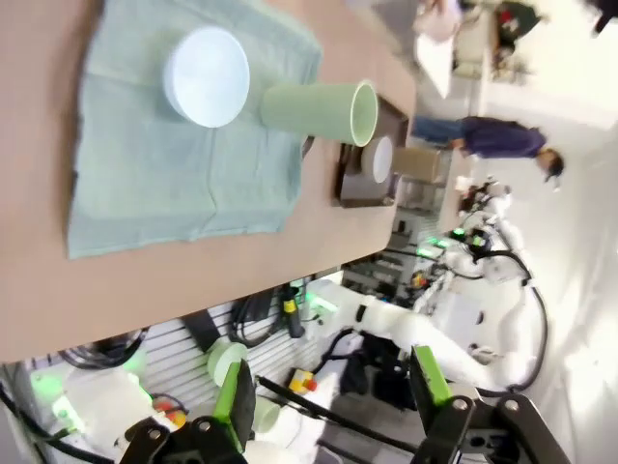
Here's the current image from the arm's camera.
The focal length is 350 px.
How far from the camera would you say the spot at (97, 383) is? about 0.478 meters
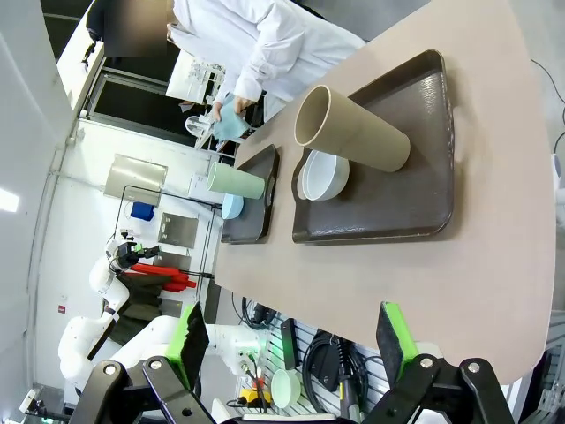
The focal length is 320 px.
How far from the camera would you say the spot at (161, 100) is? about 3.944 meters
